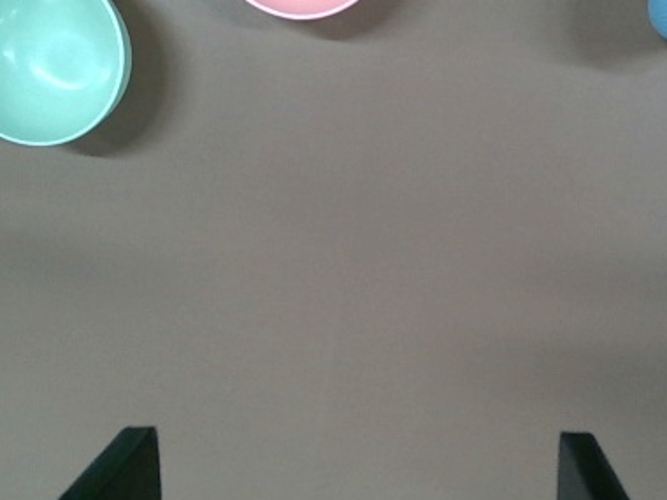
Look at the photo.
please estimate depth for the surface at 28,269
588 millimeters

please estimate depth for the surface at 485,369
551 millimeters

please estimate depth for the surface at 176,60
529 millimeters

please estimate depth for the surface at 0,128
510 millimeters

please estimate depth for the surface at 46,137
512 millimeters

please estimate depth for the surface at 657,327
521 millimeters

